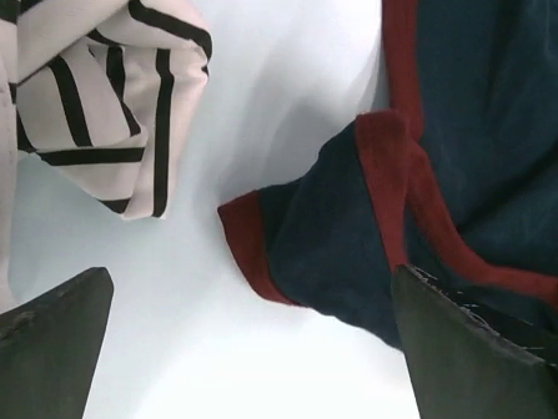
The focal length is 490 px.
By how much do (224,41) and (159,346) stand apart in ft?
0.415

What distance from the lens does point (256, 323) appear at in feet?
0.693

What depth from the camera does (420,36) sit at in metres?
0.232

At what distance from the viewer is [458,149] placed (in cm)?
24.0

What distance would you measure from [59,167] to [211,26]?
8.2cm

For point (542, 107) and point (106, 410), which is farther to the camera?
point (542, 107)

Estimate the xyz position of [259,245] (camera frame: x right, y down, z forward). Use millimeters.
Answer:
(-8, 14, 196)

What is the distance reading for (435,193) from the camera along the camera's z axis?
22.7cm

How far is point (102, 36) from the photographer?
0.476ft

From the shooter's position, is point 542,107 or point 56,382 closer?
point 56,382

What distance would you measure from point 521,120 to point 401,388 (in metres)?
0.147

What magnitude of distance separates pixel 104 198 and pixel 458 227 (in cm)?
16.6

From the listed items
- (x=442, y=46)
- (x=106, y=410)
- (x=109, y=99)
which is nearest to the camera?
(x=109, y=99)

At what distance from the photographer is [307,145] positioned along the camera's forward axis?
217mm

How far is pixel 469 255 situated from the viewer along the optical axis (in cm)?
23.7

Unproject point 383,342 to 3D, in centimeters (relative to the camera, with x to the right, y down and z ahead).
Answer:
(5.0, 6.4, 23.4)

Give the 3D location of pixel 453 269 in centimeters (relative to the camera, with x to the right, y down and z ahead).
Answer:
(8.4, 2.9, 23.8)

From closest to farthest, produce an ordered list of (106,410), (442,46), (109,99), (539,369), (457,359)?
(539,369) → (457,359) → (109,99) → (106,410) → (442,46)

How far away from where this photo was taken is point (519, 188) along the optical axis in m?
0.255

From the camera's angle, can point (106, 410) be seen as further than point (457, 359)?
Yes

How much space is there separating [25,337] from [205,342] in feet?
0.379

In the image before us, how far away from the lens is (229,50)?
0.655 ft

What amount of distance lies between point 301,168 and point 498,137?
0.105 m
